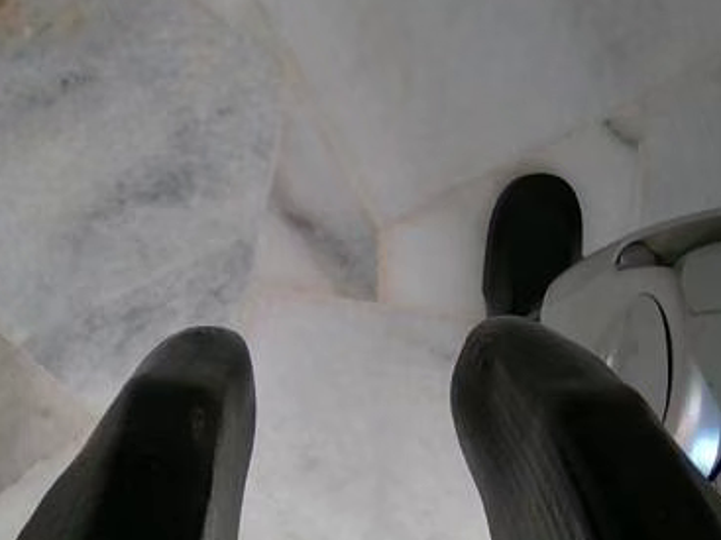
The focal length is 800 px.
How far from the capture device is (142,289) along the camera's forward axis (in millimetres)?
663

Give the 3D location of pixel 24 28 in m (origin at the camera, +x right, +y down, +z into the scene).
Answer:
(-0.281, -0.203, 0.657)

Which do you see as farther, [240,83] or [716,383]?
[240,83]

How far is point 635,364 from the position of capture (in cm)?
28.7

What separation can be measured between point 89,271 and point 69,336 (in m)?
0.059

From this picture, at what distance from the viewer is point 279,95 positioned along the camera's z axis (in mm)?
656

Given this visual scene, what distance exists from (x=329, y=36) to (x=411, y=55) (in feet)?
0.224

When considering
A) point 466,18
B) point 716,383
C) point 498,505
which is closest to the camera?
point 498,505

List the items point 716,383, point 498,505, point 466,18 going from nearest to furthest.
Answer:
1. point 498,505
2. point 716,383
3. point 466,18

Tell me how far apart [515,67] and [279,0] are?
0.645 feet

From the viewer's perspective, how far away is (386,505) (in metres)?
0.669

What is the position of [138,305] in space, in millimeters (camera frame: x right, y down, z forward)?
(-188, 30, 664)

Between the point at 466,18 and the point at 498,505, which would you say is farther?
the point at 466,18

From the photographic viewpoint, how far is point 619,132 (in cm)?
65.4

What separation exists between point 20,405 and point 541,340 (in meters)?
0.665

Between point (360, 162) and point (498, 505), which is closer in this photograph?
point (498, 505)

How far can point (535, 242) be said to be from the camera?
63.4 centimetres

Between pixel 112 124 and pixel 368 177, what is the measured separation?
0.712 feet

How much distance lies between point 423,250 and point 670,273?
1.294 ft

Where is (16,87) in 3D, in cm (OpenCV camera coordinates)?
(-29.0, -15.4, 65.9)

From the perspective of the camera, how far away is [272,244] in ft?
2.165

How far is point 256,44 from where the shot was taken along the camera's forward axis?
0.654 m

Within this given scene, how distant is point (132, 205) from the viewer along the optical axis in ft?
2.168
